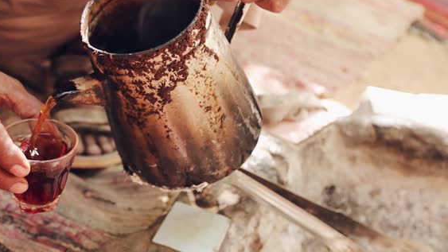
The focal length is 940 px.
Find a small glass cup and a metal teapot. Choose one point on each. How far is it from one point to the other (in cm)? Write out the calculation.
Small glass cup: pixel (44, 169), depth ≈ 67.5 cm
Metal teapot: pixel (167, 76), depth ≈ 60.5 cm
Offset in the image plane ≈ 10.9 cm
Depth offset = 67.5 - 60.5 = 7.0 cm
Straight-line distance = √(offset in the image plane² + depth offset²) = √(10.9² + 7.0²) = 13.0 cm
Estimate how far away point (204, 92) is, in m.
0.627
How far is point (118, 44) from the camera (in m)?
0.665
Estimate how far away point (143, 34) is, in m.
0.672
